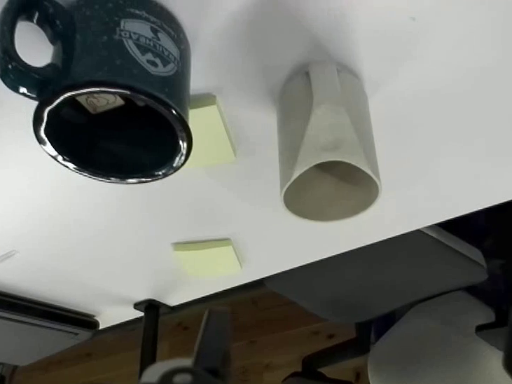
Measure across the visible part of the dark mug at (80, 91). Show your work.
Actual span ≈ 10.8 cm
Endpoints: (14, 91), (189, 91)
Span in the image = 189 - 14 = 175 px
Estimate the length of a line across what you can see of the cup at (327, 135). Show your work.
Actual span ≈ 12.7 cm
Endpoints: (323, 62), (332, 220)
Span in the image = sqrt((332 - 323)^2 + (220 - 62)^2) = 158 px
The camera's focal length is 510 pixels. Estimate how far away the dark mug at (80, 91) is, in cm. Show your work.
Depth = focal length * actual span / span in the image = 510 * 10.8 / 175 = 31.5 cm
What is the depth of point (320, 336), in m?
2.09
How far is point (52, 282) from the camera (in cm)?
75.4
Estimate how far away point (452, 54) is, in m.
0.41
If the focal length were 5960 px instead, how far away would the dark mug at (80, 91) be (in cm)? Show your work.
Depth = focal length * actual span / span in the image = 5960 * 10.8 / 175 = 367.8 cm
